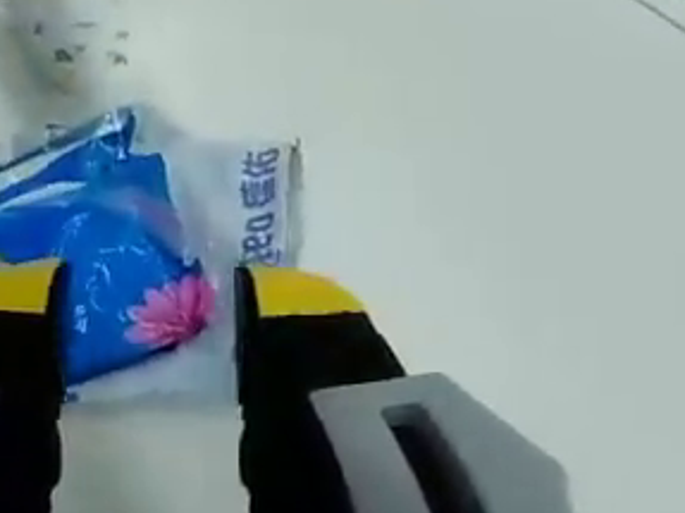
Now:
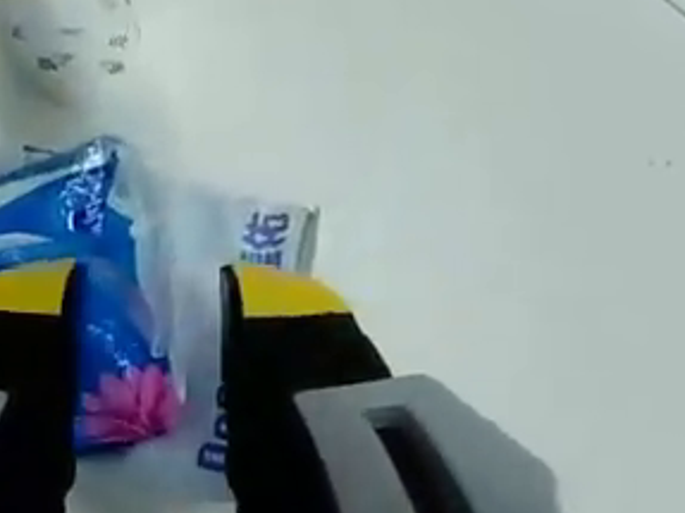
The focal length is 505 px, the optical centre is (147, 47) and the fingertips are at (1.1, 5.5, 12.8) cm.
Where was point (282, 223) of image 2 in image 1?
[273, 156]
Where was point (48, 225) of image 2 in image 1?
[83, 175]
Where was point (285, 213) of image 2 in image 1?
[274, 148]
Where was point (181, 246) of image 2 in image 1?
[194, 185]
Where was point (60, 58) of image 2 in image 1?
[75, 49]
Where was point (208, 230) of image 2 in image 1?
[215, 172]
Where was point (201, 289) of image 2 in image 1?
[213, 219]
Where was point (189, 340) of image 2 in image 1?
[211, 256]
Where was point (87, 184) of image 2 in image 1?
[110, 143]
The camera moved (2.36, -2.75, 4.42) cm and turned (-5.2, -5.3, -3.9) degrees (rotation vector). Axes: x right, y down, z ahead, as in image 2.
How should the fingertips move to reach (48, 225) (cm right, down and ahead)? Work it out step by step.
In image 1: (83, 175)
Lens distortion: small
Without the rotation = (83, 175) rotated by (5.2, 5.3, 3.9) degrees = (124, 123)
Shift in y = 123 − 225 = -102 px
Pixels from centre = 123 − 47 = 76 px
Depth = (focal length × move down − pixels from centre × move ahead) / shift = (505 × (-2.75) − 76 × 4.42) / (-102) = (-1388.75 − 335.92) / (-102) = -1724.67 / (-102) = 16.9 cm
Right of the camera ≈ -3.5 cm
Down from the camera ≈ 6.4 cm
From the fingertips = (right, down, depth) − fingertips = (-3.5, 6.4, 16.9) − (1.1, 5.5, 12.8) = (-4.6, 0.9, 4.1) cm
Would closing now pinch that exact spot? no
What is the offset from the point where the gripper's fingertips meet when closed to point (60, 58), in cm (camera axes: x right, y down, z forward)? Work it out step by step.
In image 1: (75, 49)
Lens distortion: small
Without the rotation = (75, 49) rotated by (5.2, 5.3, 3.9) degrees = (124, 0)
Shift in x = 124 − 60 = 64 px
Pixels from centre = 124 − 147 = -23 px
Depth = (focal length × move right − pixels from centre × move ahead) / shift = (505 × 2.36 − (-23) × 4.42) / 64 = (1191.8 − (-101.66)) / 64 = 1293.46 / 64 = 20.2 cm
Right of the camera = (x − centre x) × depth / focal length = (60 − 147) × 20.2 / 505 = -3.5 cm
Down from the camera = (y − centre y) × depth / focal length = (58 − 47) × 20.2 / 505 = 0.4 cm
From the fingertips = (right, down, depth) − fingertips = (-3.5, 0.4, 20.2) − (1.1, 5.5, 12.8) = (-4.6, -5.1, 7.4) cm
Would closing now pinch that exact spot? no
